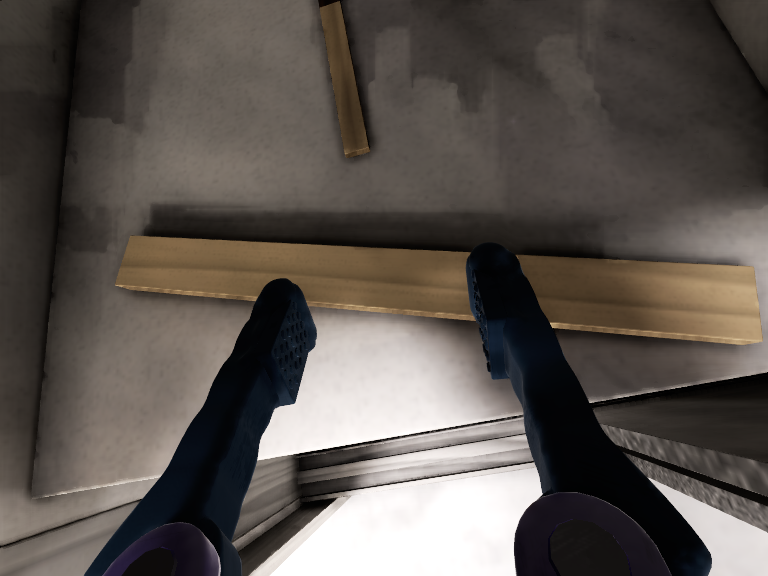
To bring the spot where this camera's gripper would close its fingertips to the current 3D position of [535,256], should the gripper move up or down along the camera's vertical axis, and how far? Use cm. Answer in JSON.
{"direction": "up", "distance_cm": 1.9}

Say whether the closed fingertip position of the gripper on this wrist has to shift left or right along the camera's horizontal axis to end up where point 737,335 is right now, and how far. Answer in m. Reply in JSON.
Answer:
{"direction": "right", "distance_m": 0.151}

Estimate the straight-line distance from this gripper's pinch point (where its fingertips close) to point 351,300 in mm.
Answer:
64

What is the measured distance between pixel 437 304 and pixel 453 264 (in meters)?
0.023

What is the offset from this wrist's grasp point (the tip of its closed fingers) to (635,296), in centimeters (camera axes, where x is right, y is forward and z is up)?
(11.5, 3.4, 0.0)

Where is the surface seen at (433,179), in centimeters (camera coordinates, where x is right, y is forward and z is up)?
(3.0, 22.0, 6.5)

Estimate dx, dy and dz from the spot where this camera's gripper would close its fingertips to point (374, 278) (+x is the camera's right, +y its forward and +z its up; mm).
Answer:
(-6, 62, 9)

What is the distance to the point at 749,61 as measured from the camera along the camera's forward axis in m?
0.199

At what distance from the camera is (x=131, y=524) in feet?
0.221

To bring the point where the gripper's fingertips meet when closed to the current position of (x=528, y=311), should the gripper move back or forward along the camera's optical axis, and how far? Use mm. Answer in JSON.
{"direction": "back", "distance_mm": 38}

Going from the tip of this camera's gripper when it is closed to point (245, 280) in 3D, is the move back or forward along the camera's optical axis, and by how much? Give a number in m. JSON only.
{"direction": "forward", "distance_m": 0.077}

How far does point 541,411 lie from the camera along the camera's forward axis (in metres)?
0.071

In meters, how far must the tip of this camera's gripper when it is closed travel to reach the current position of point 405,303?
0.056

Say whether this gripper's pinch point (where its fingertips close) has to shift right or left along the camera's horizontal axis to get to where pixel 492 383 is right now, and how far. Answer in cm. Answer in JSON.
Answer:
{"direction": "right", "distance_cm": 5.3}

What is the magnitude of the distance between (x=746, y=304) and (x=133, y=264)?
12.79 inches

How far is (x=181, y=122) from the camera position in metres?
0.274

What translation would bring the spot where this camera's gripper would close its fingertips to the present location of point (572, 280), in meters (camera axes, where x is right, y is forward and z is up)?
(0.090, 0.041, 0.007)

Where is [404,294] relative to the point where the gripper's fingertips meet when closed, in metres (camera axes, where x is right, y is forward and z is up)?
(0.010, 0.056, 0.000)

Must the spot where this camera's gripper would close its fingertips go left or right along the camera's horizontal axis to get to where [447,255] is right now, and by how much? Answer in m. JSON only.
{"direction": "right", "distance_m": 0.032}

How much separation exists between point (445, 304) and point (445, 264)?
0.070ft
